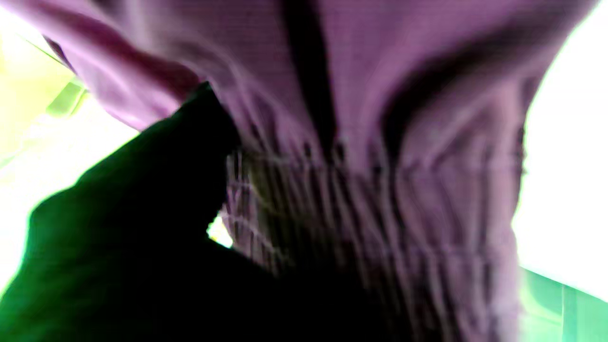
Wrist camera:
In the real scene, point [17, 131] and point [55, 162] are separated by 21 centimetres, point to point.
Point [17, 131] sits 36 centimetres from the camera.
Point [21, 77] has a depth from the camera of 34 centimetres.
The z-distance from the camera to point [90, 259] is 5 centimetres.
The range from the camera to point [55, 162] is 54 centimetres.
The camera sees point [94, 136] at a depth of 57 centimetres.
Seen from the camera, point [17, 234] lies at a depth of 46 centimetres.
